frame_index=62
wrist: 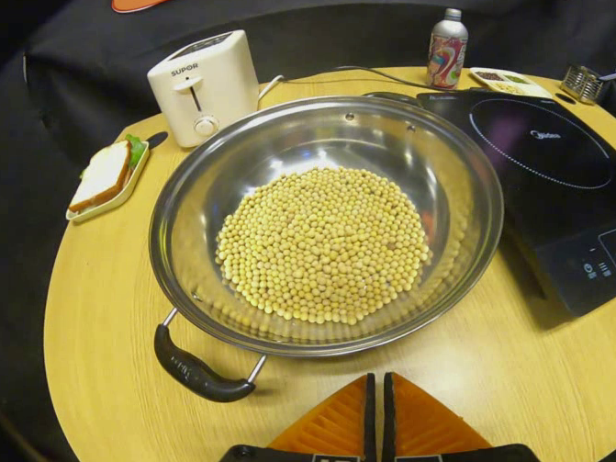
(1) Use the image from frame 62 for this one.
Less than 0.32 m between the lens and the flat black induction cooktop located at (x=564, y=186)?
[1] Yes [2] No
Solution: 1
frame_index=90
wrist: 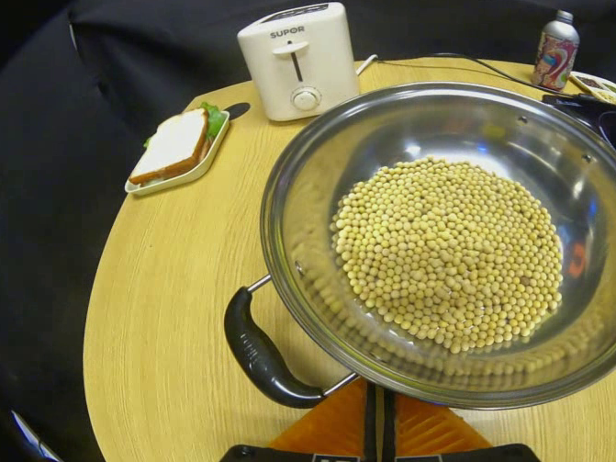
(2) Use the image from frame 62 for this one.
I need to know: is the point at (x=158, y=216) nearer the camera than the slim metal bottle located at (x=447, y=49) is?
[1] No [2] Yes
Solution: 2
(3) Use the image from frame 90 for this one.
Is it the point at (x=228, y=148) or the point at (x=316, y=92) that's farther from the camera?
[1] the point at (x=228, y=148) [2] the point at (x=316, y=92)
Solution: 1
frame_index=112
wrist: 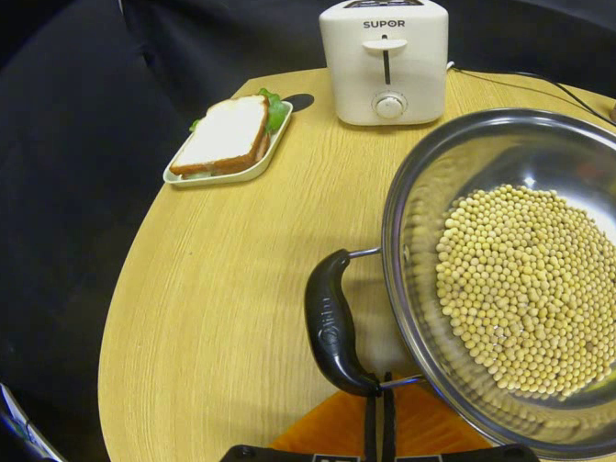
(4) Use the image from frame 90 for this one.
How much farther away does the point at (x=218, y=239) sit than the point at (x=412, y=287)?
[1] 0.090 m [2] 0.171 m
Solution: 1
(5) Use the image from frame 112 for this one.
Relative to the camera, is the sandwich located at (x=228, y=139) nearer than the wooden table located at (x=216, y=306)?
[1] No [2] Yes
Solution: 1
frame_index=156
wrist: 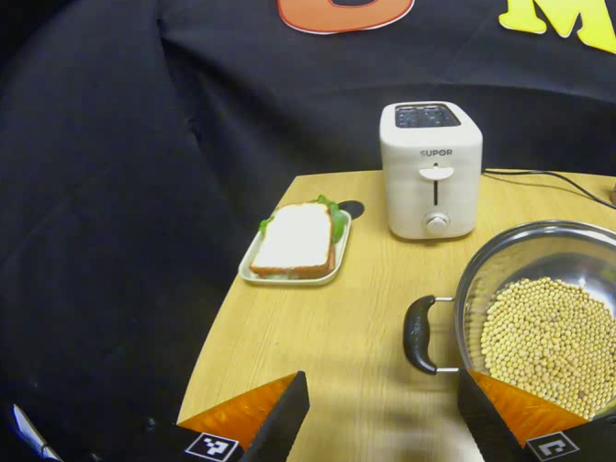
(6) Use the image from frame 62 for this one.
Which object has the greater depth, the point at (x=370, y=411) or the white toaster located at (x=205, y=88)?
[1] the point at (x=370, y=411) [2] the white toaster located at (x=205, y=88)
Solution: 2
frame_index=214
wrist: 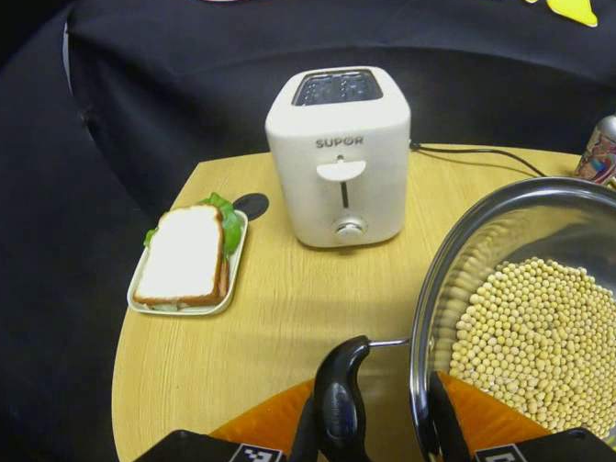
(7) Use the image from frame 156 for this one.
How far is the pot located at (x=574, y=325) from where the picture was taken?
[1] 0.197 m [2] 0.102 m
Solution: 1
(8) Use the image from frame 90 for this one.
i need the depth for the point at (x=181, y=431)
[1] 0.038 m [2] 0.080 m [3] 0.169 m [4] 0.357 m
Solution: 3
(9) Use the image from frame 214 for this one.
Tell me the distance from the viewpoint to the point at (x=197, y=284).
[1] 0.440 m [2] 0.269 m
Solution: 2
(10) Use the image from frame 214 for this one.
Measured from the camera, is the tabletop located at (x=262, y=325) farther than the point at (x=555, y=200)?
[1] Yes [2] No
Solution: 1
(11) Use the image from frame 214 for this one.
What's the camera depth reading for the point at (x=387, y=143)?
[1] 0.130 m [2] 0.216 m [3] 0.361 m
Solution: 2
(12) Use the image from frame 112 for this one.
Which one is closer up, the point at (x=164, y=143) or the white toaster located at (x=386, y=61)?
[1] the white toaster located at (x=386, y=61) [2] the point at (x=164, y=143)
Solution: 1
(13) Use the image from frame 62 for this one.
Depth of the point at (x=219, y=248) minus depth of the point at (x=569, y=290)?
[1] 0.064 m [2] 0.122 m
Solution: 2
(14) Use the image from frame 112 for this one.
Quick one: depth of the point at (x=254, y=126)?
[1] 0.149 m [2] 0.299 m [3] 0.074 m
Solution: 2
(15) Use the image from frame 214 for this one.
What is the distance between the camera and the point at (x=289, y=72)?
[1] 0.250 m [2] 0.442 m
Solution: 2
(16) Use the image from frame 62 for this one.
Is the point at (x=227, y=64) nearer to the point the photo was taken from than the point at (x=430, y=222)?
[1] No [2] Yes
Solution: 1
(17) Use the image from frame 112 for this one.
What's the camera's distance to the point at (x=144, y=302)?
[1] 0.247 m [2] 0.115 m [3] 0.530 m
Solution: 1
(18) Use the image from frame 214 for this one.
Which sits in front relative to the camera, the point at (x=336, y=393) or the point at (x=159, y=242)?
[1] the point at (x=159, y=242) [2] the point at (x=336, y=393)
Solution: 2
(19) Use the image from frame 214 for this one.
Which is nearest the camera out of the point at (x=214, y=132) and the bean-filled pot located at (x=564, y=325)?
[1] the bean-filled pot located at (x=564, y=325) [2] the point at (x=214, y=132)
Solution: 1
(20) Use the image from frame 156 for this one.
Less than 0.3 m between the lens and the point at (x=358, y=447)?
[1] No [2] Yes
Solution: 2
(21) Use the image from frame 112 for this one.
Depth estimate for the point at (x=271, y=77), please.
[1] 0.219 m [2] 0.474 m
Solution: 2
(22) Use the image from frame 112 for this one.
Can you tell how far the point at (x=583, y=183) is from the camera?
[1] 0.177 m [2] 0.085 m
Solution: 1
